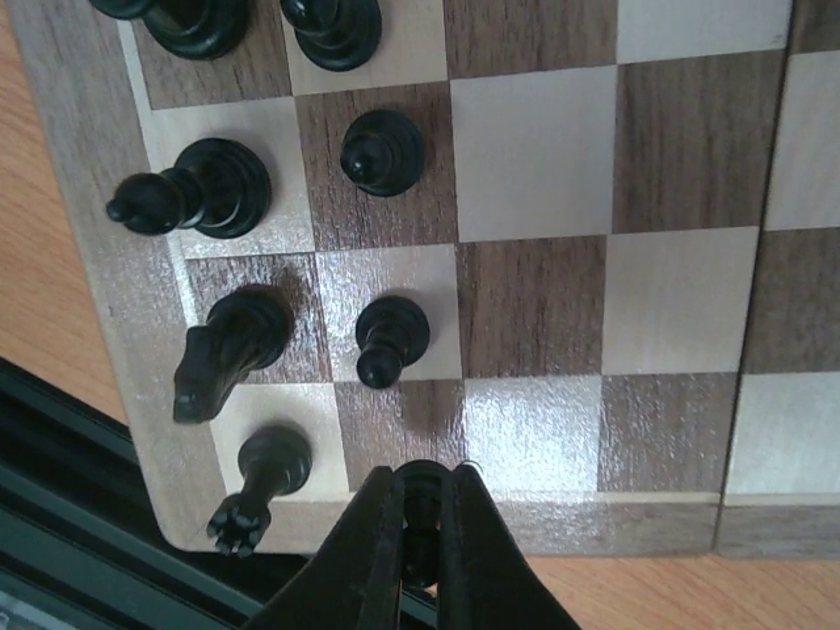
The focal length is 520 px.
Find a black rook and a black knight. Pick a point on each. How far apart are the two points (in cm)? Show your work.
Black rook: pixel (265, 470), depth ~ 11.5 cm
Black knight: pixel (230, 344), depth ~ 9.8 cm
Gap in the image plane ~ 2.9 cm
Depth gap = 11.5 - 9.8 = 1.7 cm
Distance = sqrt(gap in the image plane**2 + depth gap**2) = sqrt(2.9**2 + 1.7**2) = 3.4 cm
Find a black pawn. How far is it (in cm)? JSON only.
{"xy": [420, 484], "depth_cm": 10.0}
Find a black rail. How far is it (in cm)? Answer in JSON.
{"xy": [79, 487], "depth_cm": 17.9}
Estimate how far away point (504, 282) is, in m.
0.106
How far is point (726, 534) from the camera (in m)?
0.122
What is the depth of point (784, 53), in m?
0.088
